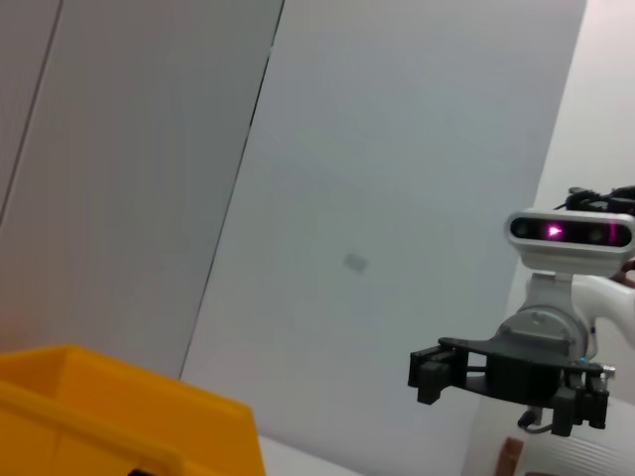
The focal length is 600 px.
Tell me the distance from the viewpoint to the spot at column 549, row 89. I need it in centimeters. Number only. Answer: 80.0
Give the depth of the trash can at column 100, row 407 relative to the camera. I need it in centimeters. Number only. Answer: 53.6
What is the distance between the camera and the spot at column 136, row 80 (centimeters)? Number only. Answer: 59.0
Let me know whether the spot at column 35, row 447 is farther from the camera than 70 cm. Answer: No
